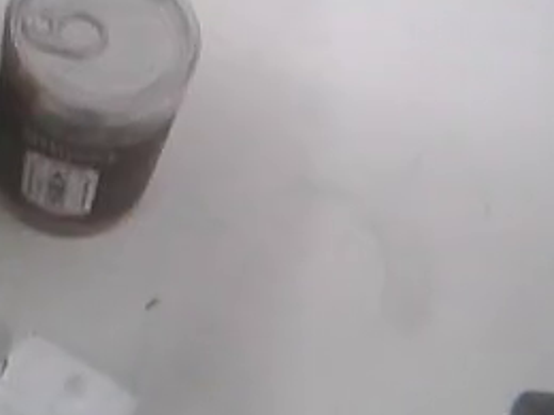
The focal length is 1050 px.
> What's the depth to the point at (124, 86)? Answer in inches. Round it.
15
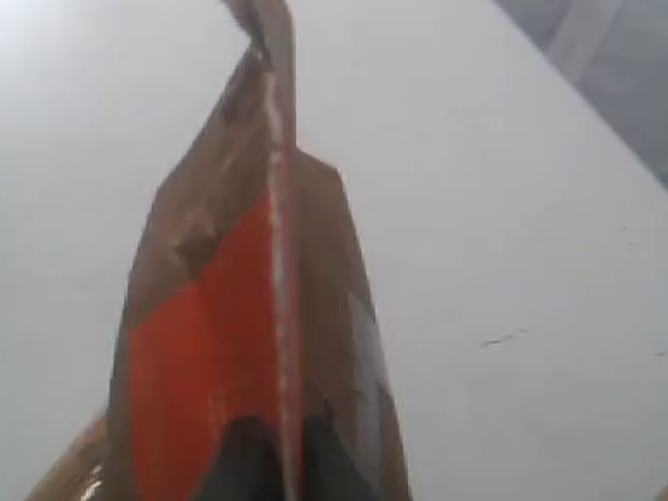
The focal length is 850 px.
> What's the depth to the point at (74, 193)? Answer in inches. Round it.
25
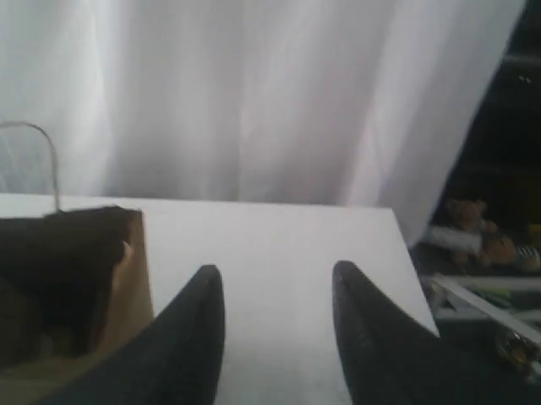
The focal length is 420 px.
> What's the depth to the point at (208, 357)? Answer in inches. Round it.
4
